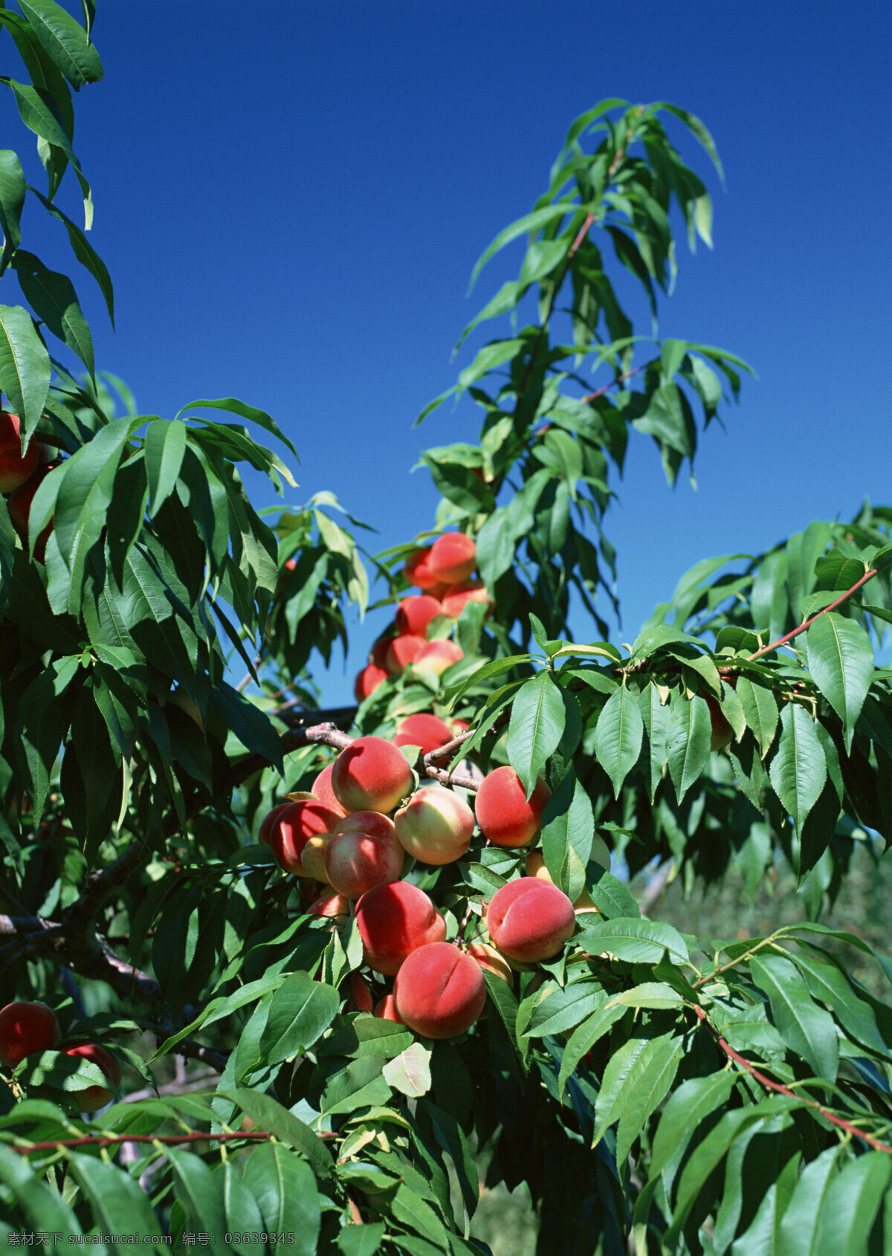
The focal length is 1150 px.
Check whether the red peach at 438,990 measures more than 200 millimeters from side to side. (Y/N)
N
Exceeds 100 millimeters in width: the green leaf at 841,666? (Y/N)
N
What's the as-the-crow-flies distance from the reddish stem at 815,617 to the red peach at 438,990? Tell me briefly.
roughly 417 millimeters
